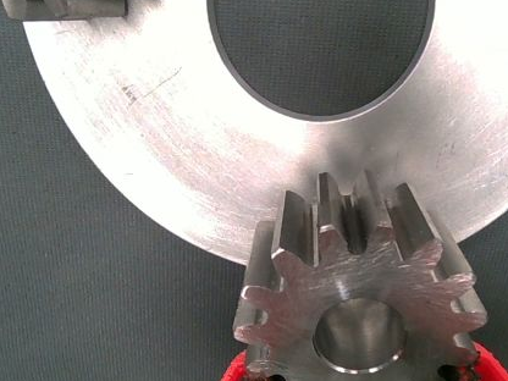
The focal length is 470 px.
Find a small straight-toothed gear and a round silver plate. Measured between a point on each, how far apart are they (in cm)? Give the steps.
Small straight-toothed gear: at (359, 248), depth ≈ 7.1 cm
Round silver plate: at (502, 84), depth ≈ 10.8 cm
Offset in the image plane ≈ 5.1 cm
Depth offset = 10.8 - 7.1 = 3.7 cm
Distance = √(offset in the image plane² + depth offset²) = √(5.1² + 3.7²) = 6.3 cm
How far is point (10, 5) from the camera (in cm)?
7.7
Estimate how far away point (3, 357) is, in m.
0.154
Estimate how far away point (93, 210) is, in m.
0.131
